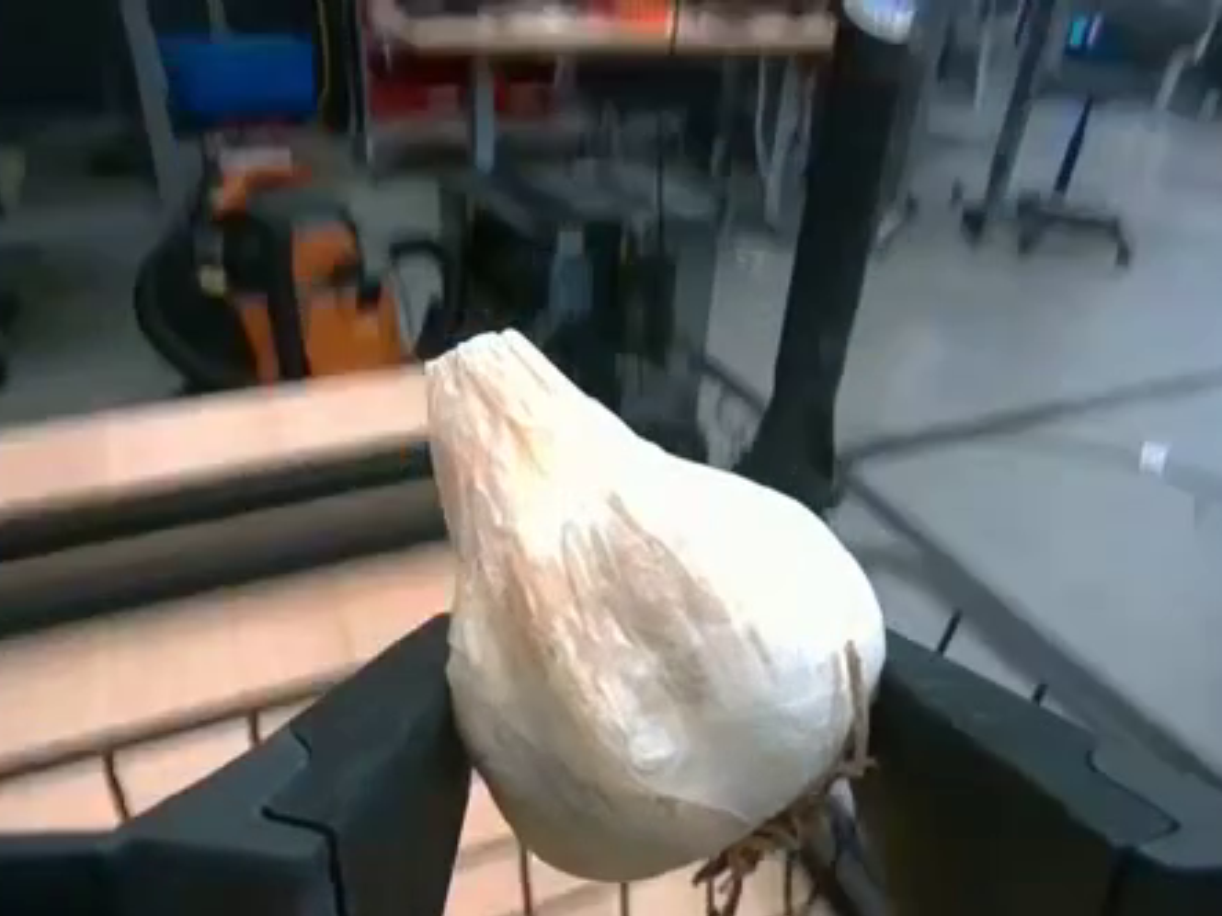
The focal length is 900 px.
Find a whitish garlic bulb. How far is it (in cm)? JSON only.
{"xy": [630, 649], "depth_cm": 8.5}
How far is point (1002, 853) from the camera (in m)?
0.07
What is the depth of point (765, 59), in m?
3.13
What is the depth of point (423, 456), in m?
0.47
